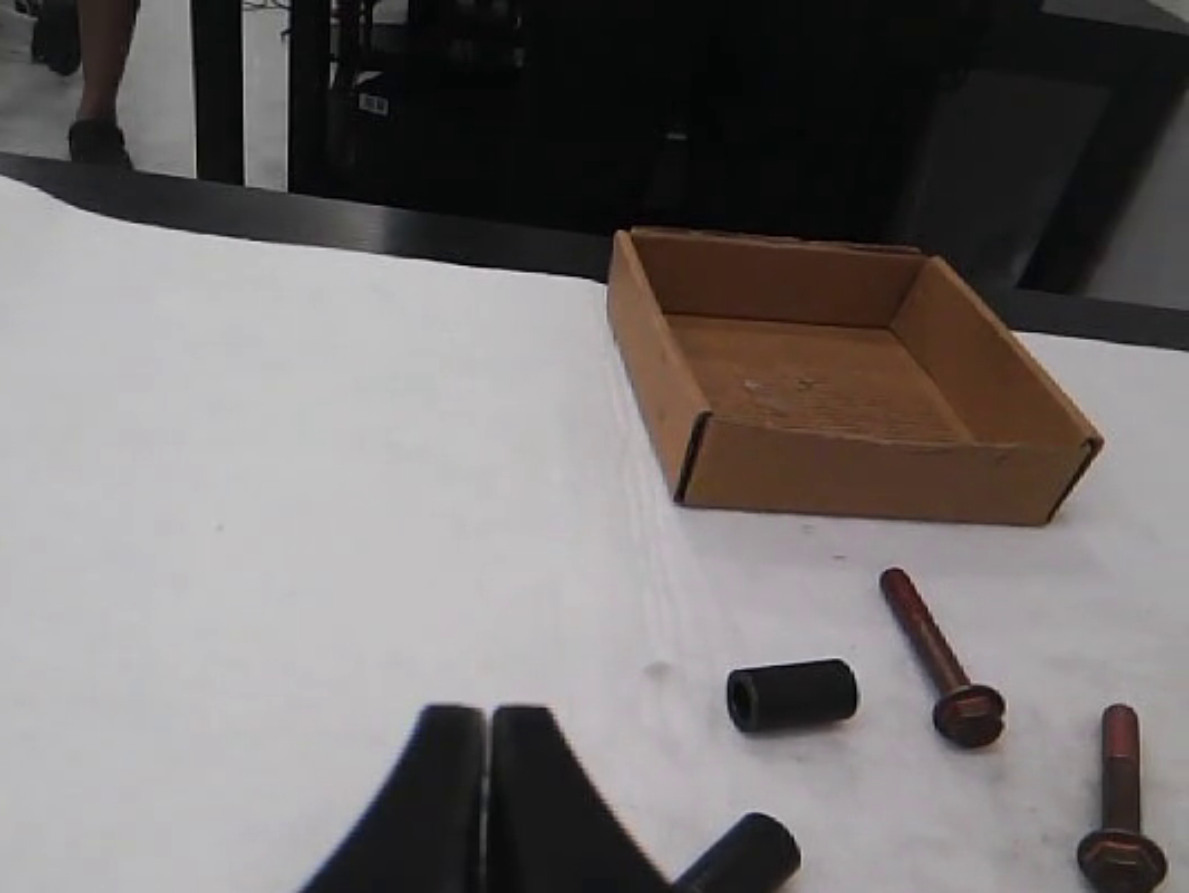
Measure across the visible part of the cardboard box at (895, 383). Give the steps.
Real span ≈ 16.7 cm
Opposite edges: (626, 364), (1064, 396)
Span in pixels = √((1064 - 626)² + (396 - 364)²) = 439 px
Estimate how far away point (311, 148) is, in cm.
240.4
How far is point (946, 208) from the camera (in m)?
1.624
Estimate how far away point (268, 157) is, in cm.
253.3
